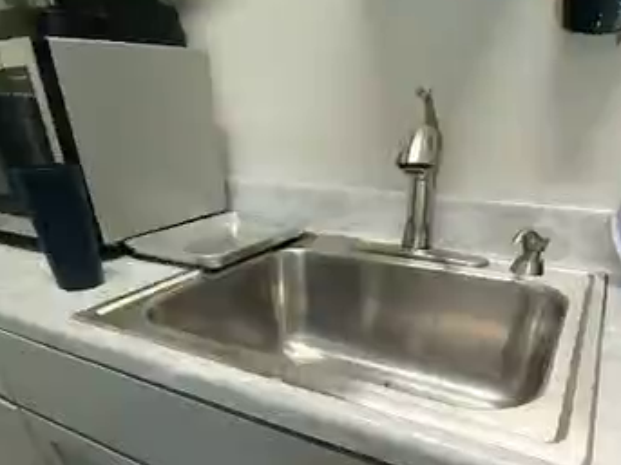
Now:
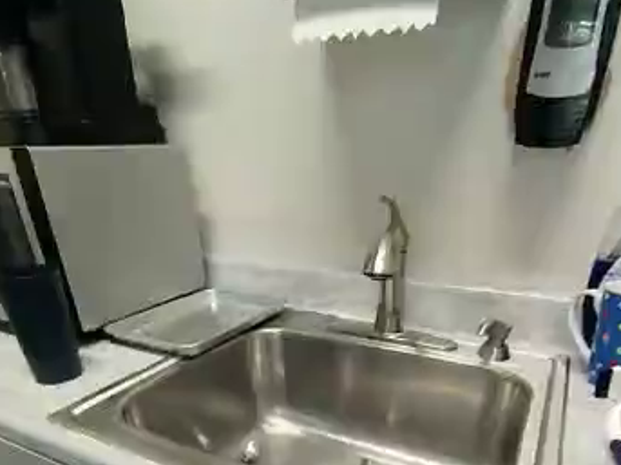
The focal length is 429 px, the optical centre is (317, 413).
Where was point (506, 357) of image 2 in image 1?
[540, 272]
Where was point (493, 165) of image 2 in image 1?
[536, 59]
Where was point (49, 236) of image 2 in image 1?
[68, 131]
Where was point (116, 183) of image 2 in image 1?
[136, 85]
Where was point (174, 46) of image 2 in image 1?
out of view
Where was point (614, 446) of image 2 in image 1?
out of view
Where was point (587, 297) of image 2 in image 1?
out of view
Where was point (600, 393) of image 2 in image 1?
out of view
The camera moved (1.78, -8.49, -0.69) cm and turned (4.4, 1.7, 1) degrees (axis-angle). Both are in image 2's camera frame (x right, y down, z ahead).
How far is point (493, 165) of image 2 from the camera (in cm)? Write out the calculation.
In image 1: (536, 59)
Lens distortion: too large to triangulate
Depth: about 69.8 cm
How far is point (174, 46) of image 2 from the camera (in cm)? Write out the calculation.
In image 1: out of view, so can't triangulate
Depth: about 83.6 cm
